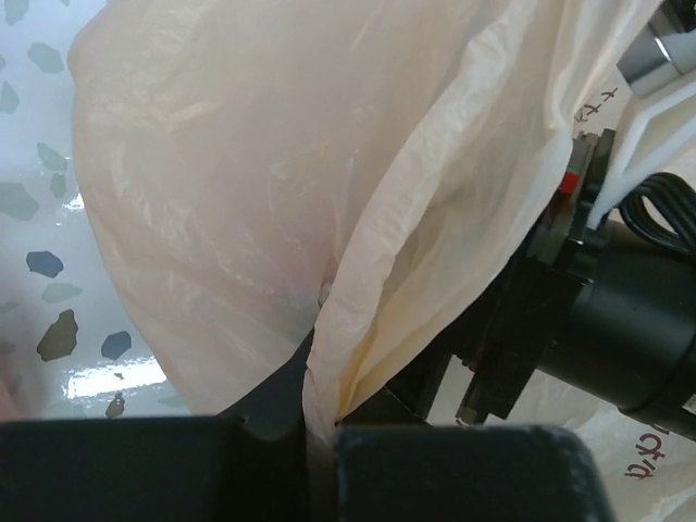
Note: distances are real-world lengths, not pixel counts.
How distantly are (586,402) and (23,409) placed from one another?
30.1 centimetres

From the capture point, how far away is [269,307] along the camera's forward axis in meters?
0.217

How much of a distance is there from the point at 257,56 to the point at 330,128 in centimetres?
5.3

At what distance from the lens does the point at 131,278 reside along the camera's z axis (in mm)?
206

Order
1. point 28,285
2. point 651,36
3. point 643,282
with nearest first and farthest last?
point 651,36
point 643,282
point 28,285

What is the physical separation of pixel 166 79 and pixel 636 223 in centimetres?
21.2

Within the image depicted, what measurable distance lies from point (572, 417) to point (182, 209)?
0.252m

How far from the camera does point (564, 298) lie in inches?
4.14

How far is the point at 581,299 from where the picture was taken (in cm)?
11.6

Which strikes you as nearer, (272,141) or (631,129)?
(631,129)

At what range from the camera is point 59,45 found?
7.81 inches

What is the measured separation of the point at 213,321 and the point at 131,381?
0.172ft

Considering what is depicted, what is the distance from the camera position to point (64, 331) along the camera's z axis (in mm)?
204

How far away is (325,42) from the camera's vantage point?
225mm

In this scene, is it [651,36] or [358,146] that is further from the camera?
[358,146]

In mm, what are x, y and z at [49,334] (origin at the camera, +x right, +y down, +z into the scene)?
(-148, 34, 203)

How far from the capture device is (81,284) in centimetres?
20.6

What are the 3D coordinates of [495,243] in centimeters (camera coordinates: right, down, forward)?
(3.1, -0.5, 9.3)

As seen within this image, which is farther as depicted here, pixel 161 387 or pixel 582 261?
pixel 161 387

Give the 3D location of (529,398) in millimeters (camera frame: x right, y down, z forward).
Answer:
(106, 81, 256)

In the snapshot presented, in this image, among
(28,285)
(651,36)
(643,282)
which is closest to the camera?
(651,36)

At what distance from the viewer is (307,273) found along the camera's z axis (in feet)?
0.727

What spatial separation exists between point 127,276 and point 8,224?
0.190ft
